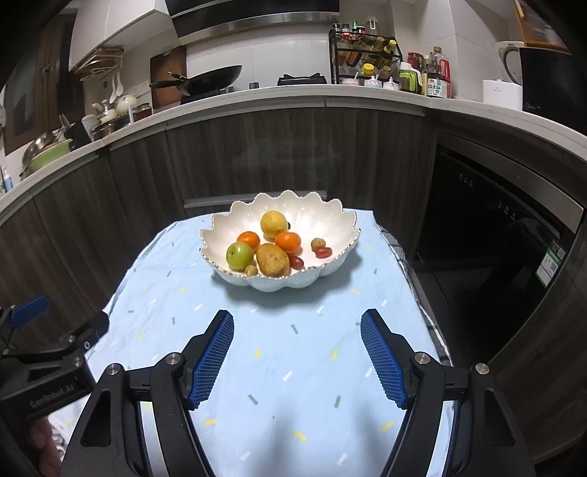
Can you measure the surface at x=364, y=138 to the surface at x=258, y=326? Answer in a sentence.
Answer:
Measured point to point, the surface at x=364, y=138 and the surface at x=258, y=326 are 678 millimetres apart.
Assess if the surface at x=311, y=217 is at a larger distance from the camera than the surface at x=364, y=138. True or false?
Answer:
false
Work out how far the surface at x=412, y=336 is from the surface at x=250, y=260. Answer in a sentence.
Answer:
The distance from the surface at x=412, y=336 to the surface at x=250, y=260 is 279 millimetres.
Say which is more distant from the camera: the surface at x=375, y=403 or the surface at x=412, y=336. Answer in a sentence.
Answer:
From the camera's viewpoint, the farther of the surface at x=375, y=403 and the surface at x=412, y=336 is the surface at x=412, y=336.
